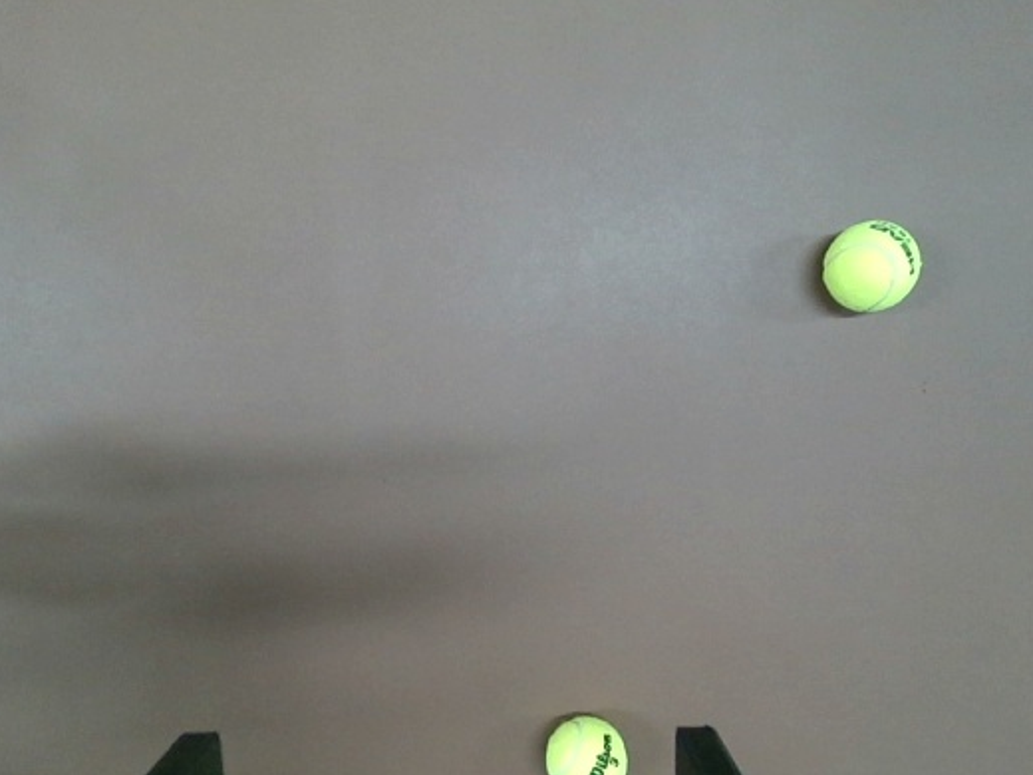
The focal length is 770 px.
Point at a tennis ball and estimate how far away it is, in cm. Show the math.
Pixel: (875, 257)
Edge pixels: (872, 221), (872, 310)
Span in the image = 310 - 221 = 89 px
True span ≈ 6.4 cm
Depth = focal length · true span / span in the image = 770 · 6.4 / 89 = 55.4 cm
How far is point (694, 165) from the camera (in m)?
0.594
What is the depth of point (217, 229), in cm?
60.9
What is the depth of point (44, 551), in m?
0.656
